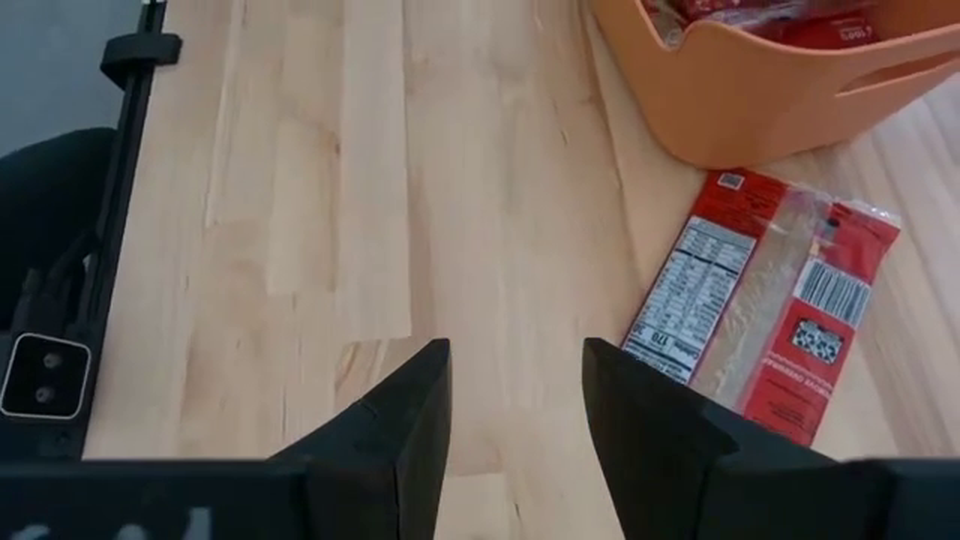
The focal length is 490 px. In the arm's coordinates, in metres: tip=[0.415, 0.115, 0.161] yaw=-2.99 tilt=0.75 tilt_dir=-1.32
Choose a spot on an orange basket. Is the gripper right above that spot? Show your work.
Orange basket: at (752, 99)
Where the gripper would land: (524, 423)
Error right in the picture ~ 0.114 m
Error up in the picture ~ 0.140 m
Picture right, in the arm's axes = (cos(yaw), sin(yaw)) = (cos(-2.99), sin(-2.99)) = (-0.989, -0.151)
Picture up, in the arm's axes = (-sin(yaw), cos(yaw)) = (0.151, -0.989)
Move = error right * picture right + error up * picture up = 0.114 * (-0.989, -0.151) + 0.140 * (0.151, -0.989) = (-0.092, -0.156) m
Goal = tip + move = (0.415, 0.115) + (-0.092, -0.156) = (0.323, -0.041) m
Distance to move = sqrt((-0.092)**2 + (-0.156)**2) = 0.181 m
Lined up (within 0.02 m)? 0.181 >= 0.02, so no
